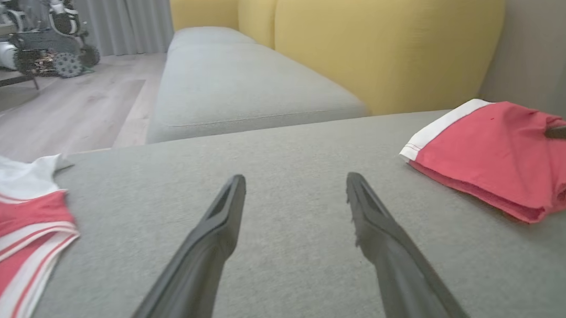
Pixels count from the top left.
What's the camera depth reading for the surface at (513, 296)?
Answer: 17.8 cm
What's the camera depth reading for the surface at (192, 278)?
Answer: 6.4 cm
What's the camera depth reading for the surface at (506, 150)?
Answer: 26.3 cm
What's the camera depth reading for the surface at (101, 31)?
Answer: 299.9 cm
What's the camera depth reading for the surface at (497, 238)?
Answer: 21.9 cm
